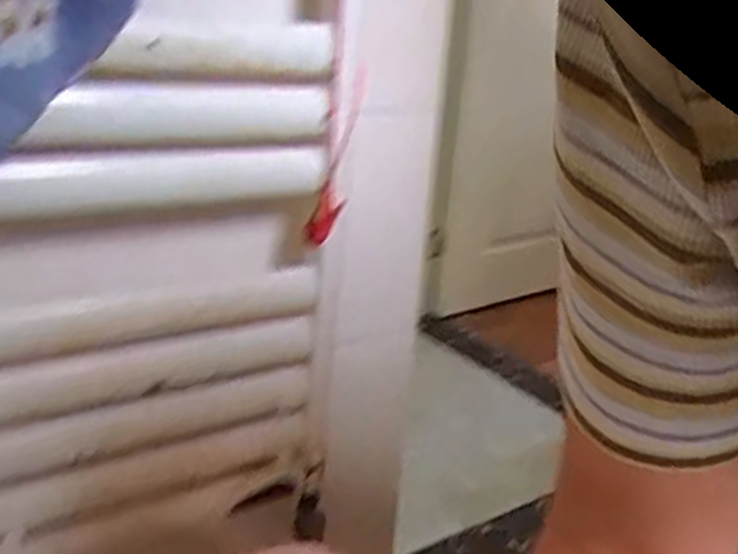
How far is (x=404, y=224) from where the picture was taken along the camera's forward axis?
101.4 centimetres

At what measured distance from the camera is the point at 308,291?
2.921 ft

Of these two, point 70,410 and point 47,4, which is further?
point 70,410

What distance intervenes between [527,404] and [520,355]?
15.6 cm

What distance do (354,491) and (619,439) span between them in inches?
31.09

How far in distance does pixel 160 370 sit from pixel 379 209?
324 millimetres

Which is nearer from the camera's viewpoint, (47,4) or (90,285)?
(47,4)

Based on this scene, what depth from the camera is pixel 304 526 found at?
3.245 ft

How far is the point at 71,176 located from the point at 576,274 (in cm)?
54.1

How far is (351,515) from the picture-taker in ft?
3.480

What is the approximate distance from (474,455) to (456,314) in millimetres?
551

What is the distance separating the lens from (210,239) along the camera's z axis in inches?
33.22

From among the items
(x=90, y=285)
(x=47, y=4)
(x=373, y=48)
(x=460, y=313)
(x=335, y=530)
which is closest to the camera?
(x=47, y=4)

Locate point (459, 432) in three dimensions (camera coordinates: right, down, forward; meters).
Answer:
(0.250, 0.431, 2.158)

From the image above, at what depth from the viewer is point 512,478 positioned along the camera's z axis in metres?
2.152

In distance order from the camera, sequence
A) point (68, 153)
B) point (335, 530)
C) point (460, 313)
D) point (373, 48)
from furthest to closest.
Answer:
point (460, 313) → point (335, 530) → point (373, 48) → point (68, 153)

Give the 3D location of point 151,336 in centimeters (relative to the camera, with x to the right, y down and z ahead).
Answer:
(-22.7, 6.2, 81.2)

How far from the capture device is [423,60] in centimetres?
96.2

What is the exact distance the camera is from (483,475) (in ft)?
7.001

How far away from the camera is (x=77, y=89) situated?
26.60 inches

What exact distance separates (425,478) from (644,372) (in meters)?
1.853

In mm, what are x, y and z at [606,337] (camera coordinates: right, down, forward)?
(89, 23, 293)

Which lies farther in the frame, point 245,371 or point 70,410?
point 245,371
